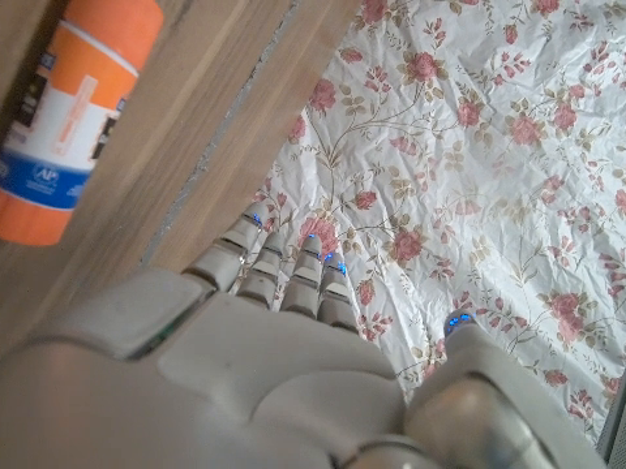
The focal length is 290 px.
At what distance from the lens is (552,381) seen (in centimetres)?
55.2

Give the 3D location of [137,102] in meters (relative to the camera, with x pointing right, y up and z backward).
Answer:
(-0.099, 0.069, -0.173)

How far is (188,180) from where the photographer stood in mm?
274

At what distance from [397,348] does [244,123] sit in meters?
0.434

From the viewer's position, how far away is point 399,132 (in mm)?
567

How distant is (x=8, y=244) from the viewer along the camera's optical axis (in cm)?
14.0

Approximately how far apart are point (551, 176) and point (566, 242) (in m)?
0.127

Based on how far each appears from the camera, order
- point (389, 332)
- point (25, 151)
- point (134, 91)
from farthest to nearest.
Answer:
point (389, 332) > point (134, 91) > point (25, 151)

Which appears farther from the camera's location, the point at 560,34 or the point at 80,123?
the point at 560,34

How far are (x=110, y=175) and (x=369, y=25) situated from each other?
594 millimetres

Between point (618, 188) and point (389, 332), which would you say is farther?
point (618, 188)

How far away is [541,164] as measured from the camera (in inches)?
22.33

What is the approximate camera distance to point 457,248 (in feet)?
1.817

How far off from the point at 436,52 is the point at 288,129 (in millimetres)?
330

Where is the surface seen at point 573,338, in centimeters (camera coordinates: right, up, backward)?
(52.7, -19.4, -56.4)

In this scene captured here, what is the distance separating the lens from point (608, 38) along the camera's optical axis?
595 millimetres

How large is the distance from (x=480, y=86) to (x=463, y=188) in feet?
0.624

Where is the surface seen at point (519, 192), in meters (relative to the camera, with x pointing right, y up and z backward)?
(0.414, 0.078, -0.571)

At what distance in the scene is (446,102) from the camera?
0.577 meters

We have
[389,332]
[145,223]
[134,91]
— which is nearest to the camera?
[134,91]

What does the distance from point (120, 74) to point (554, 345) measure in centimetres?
74.8

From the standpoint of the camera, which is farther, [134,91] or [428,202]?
[428,202]

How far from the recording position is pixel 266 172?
21.02 inches
